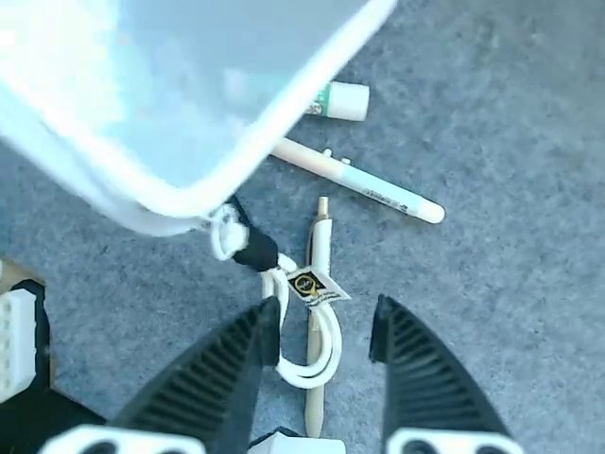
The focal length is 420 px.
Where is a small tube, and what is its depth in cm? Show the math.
Position in the image: (339, 99)
Edge pixels: (335, 118), (340, 83)
Apparent size = √((340 − 335)² + (118 − 83)²) = 35 px
Actual size ≈ 2.0 cm
Distance = focal length × actual size ÷ apparent size = 420 × 2.0 ÷ 35 = 24.0 cm
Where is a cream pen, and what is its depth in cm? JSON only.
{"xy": [321, 236], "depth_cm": 24.8}
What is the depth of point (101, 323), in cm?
25.5
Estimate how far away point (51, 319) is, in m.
0.254
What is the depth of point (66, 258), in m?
0.255
